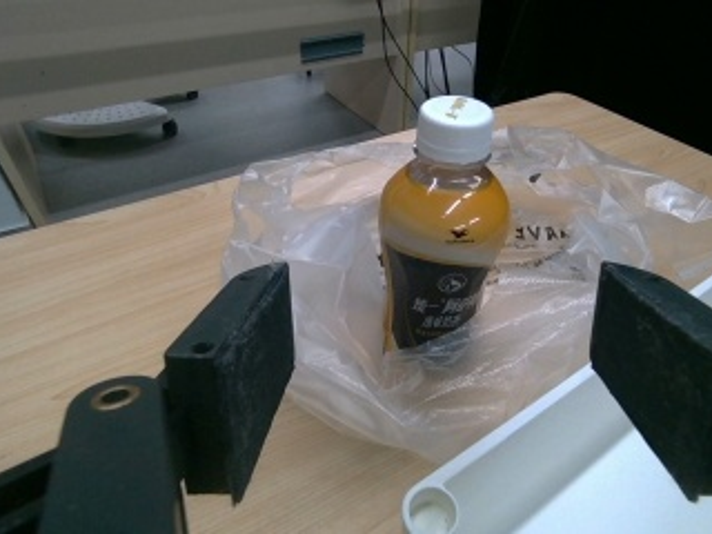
the bottle distance to camera (cm) = 19
the white cap breadth (cm) = 3
the bottle seen at x=446, y=205 / the white cap seen at x=455, y=116 distance (cm) = 3
